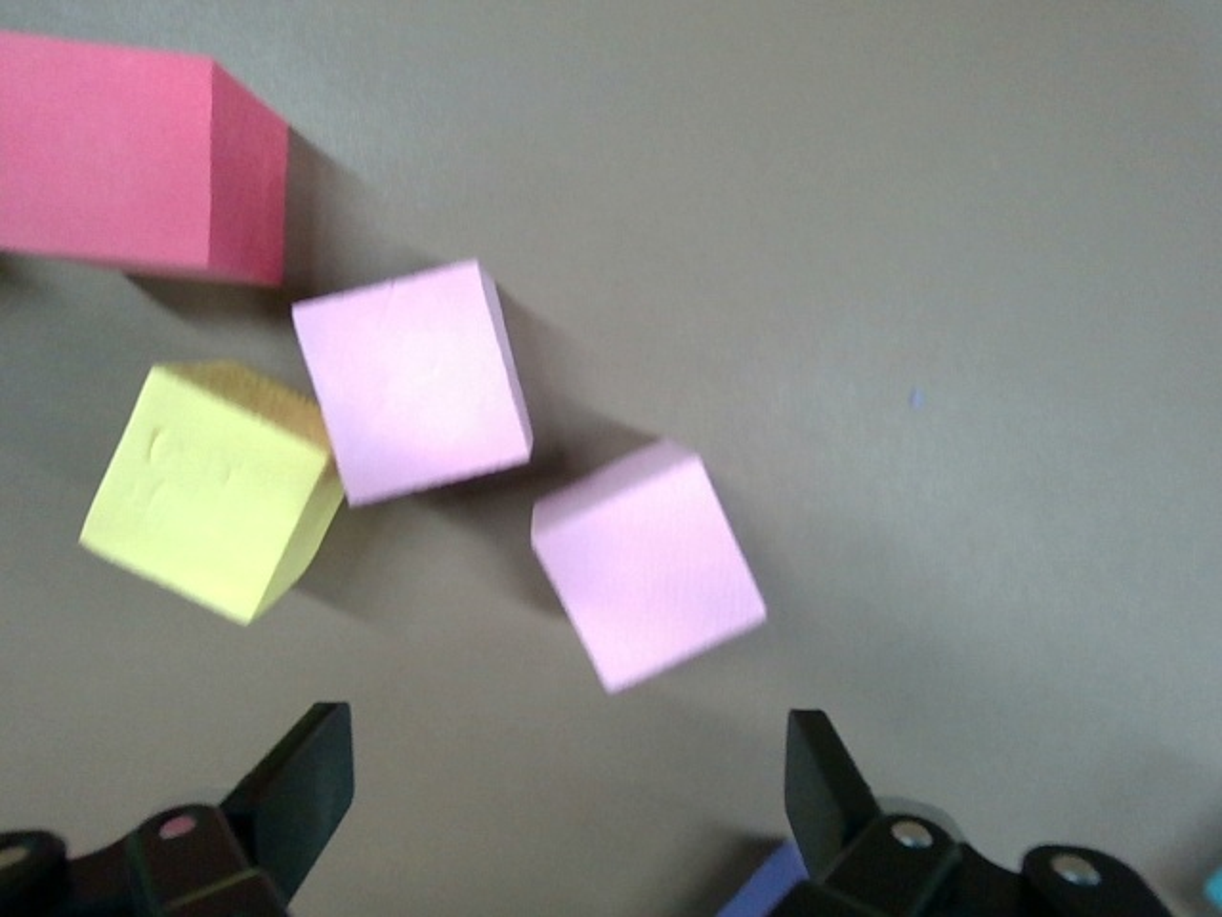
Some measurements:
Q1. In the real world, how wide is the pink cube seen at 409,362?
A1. 0.060 m

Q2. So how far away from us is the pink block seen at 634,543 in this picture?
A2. 0.238 m

